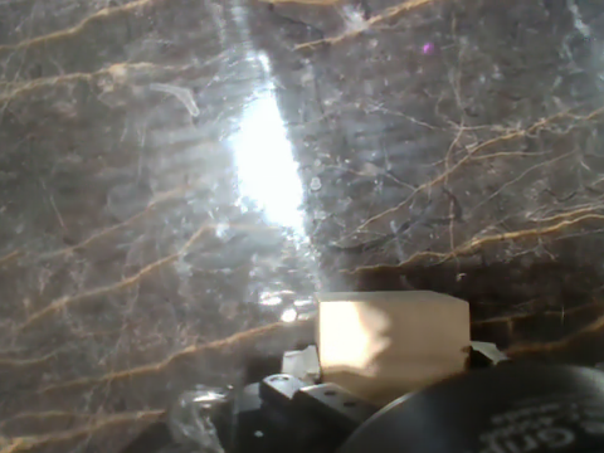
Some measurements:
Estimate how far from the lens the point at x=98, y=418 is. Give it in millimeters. about 240 millimeters
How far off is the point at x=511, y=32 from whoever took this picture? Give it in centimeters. about 23.5 centimeters
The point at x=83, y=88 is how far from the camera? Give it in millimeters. about 240 millimeters
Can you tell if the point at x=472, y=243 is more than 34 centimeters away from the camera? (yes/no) no
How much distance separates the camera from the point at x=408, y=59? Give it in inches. about 9.3 inches
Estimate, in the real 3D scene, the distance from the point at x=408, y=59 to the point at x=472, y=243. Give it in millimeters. about 80 millimeters
